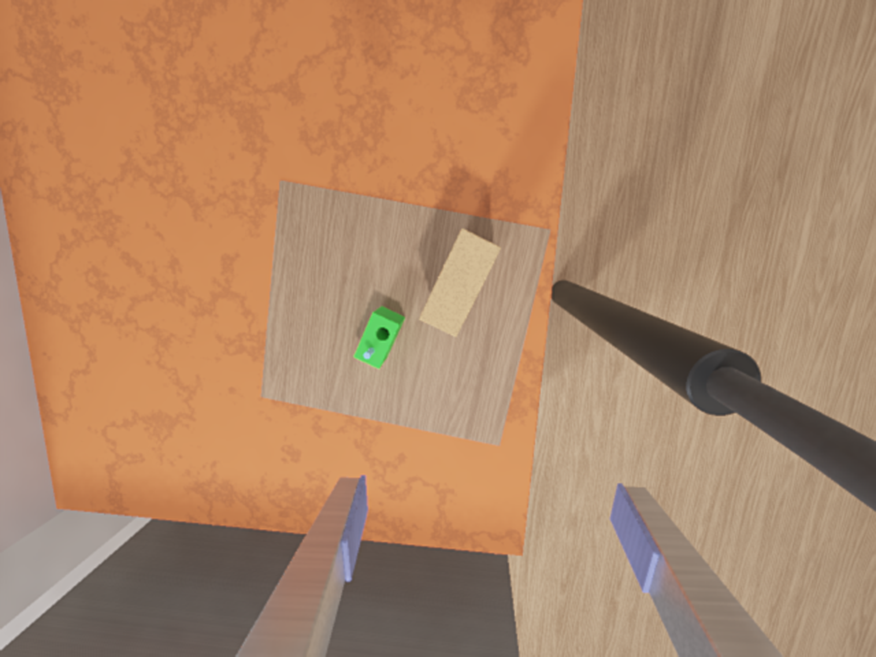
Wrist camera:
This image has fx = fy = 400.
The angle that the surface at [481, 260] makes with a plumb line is 90°.
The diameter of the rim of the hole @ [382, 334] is 1.8 cm.
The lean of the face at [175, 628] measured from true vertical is 0°.
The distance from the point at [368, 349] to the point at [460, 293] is 15.9 cm.
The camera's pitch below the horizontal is 77°.
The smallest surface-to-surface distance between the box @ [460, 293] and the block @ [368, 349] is 4.3 cm.
